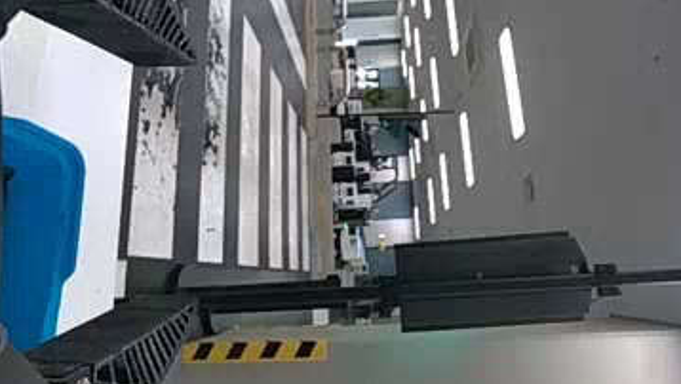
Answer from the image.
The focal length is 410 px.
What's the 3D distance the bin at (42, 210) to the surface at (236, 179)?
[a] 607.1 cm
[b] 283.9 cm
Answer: b
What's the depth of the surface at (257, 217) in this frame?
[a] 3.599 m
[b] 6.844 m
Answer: a
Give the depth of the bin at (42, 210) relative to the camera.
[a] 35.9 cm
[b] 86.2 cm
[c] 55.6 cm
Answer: a
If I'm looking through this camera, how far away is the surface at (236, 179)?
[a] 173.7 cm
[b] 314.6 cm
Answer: b
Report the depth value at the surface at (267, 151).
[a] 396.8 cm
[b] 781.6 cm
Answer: a
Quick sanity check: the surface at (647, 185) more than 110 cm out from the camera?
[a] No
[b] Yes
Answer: b
